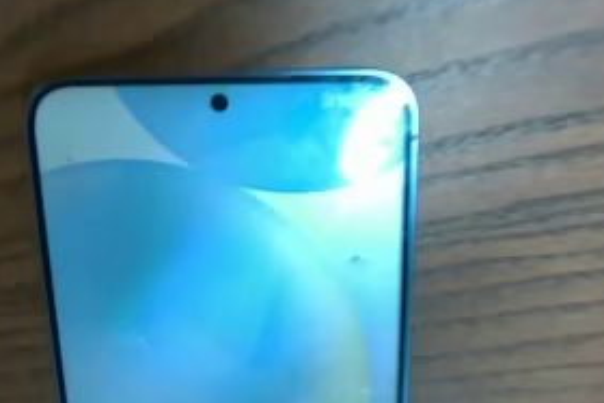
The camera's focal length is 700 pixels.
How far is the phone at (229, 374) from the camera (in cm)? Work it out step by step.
Actual span ≈ 7.4 cm
Edge pixels: (57, 374), (406, 374)
Apparent span = 406 - 57 = 349 px
Depth = focal length * actual span / apparent span = 700 * 7.4 / 349 = 14.8 cm
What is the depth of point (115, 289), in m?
0.141
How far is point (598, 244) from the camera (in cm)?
15.3
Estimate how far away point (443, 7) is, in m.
0.138
